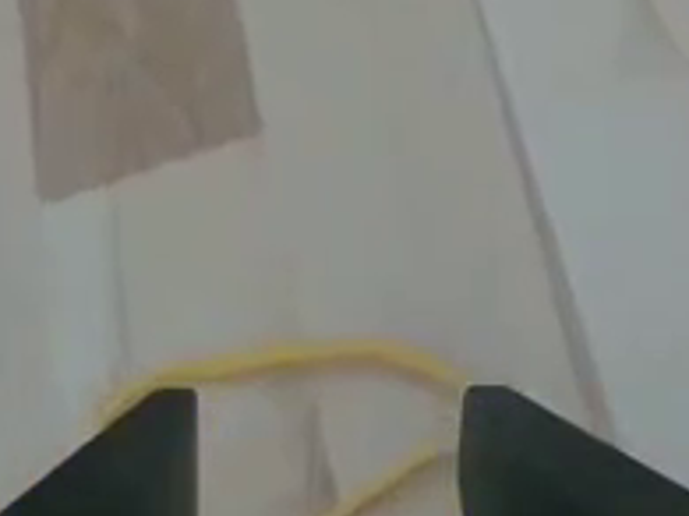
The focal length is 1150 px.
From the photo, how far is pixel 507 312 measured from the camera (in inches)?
7.34

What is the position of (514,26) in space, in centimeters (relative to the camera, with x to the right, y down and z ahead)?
(2.9, -4.1, 20.5)

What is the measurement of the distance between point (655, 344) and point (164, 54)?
0.106 metres

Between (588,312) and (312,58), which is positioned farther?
(312,58)

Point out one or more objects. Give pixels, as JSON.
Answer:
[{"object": "yellow band", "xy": [273, 358]}]

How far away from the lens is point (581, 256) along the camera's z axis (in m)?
0.187

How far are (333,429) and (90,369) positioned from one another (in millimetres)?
46

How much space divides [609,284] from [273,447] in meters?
0.059

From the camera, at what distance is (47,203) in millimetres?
216

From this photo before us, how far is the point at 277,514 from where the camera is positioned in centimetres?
18.4

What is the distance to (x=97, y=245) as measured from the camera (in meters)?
0.210

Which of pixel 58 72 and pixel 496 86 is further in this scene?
pixel 58 72

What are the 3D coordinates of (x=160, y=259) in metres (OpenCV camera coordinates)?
(-0.034, 0.000, 0.205)

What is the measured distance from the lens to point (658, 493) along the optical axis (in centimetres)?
8.5

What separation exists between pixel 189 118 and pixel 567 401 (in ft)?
0.285

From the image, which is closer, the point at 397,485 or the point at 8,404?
the point at 397,485

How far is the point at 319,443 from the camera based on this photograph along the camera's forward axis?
0.610 ft

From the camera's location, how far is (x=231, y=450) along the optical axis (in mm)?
189
